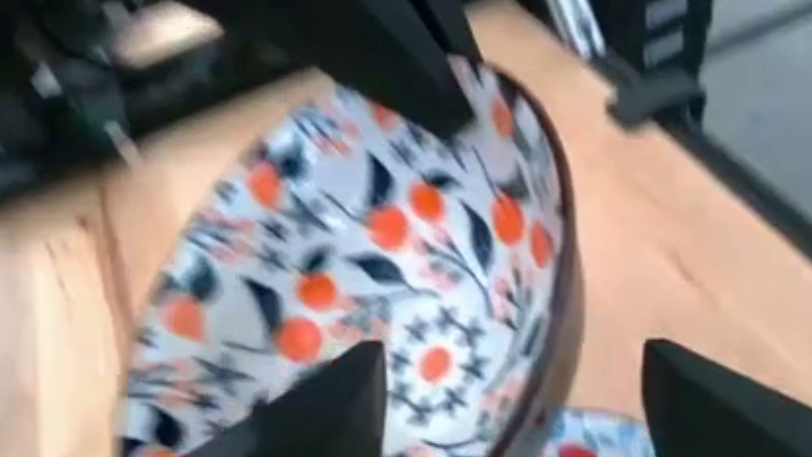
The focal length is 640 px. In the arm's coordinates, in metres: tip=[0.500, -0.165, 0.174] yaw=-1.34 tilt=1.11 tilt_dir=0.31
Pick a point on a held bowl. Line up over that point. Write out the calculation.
Held bowl: at (361, 304)
Spot straight below the gripper: (520, 374)
Error right in the picture ≈ -0.046 m
Error up in the picture ≈ 0.053 m
Picture right, in the arm's axes = (cos(yaw), sin(yaw)) = (cos(-1.34), sin(-1.34)) = (0.229, -0.973)
Picture up, in the arm's axes = (-sin(yaw), cos(yaw)) = (0.973, 0.229)
Move = error right × picture right + error up × picture up = -0.046 × (0.229, -0.973) + 0.053 × (0.973, 0.229) = (0.041, 0.057) m
Goal = tip + move = (0.500, -0.165) + (0.041, 0.057) = (0.541, -0.108) m
Distance to move = √(0.041² + 0.057²) = 0.070 m
Lined up to begin with (within 0.02 m)? 0.070 ≥ 0.02, so no
